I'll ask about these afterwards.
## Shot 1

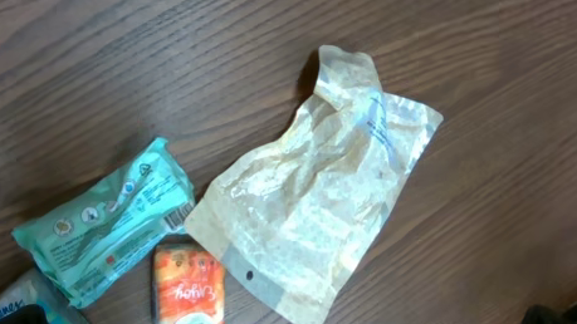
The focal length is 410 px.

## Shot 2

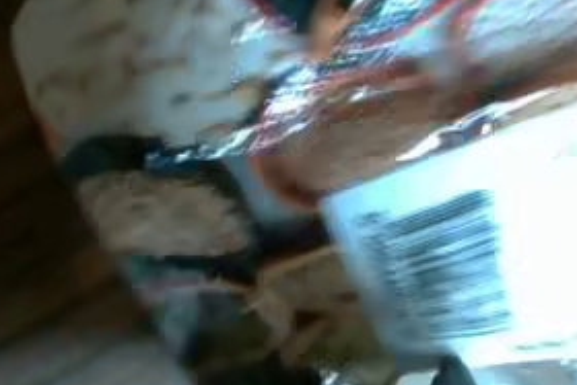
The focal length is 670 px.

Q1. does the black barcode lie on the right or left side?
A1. right

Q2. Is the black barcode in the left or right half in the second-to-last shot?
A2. left

